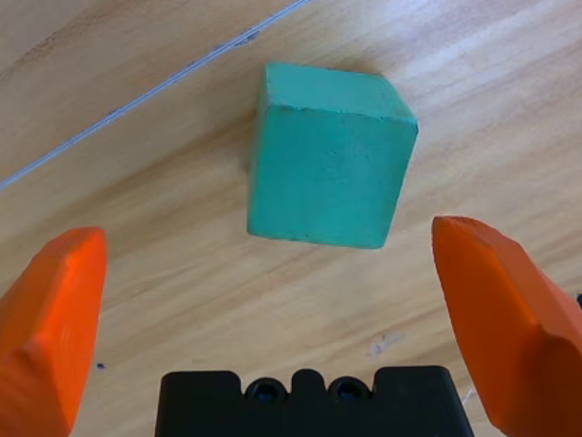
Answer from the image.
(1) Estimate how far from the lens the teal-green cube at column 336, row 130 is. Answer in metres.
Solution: Approximately 0.144 metres.
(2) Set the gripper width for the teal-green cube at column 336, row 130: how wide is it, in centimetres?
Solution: Approximately 4.1 centimetres.
